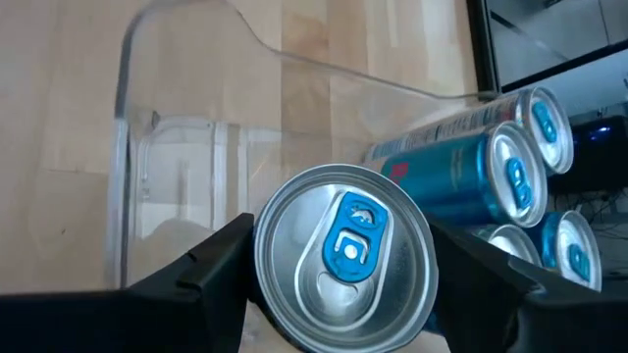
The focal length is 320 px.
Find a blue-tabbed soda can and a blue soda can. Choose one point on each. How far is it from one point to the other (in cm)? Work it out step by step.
Blue-tabbed soda can: pixel (531, 108), depth ≈ 17.4 cm
Blue soda can: pixel (472, 177), depth ≈ 15.5 cm
Offset in the image plane ≈ 5.7 cm
Depth offset = 17.4 - 15.5 = 1.9 cm
Total distance = √(offset in the image plane² + depth offset²) = √(5.7² + 1.9²) = 6.0 cm
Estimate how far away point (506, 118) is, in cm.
17.3
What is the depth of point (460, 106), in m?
0.386
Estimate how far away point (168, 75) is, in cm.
21.1
